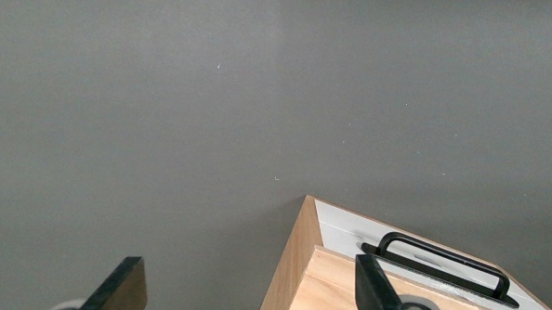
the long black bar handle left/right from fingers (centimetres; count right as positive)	15
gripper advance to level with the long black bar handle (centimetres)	27
